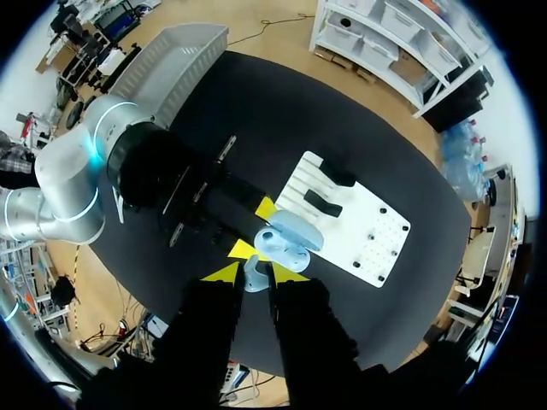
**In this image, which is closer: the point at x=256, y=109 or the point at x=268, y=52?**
the point at x=256, y=109

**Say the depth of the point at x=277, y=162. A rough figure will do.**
approx. 331 millimetres

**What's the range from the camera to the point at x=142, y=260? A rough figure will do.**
approx. 322 millimetres

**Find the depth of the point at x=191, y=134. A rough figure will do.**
approx. 342 millimetres

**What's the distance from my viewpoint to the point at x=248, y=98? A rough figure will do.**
approx. 345 millimetres

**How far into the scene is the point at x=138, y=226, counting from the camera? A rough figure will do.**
approx. 327 millimetres

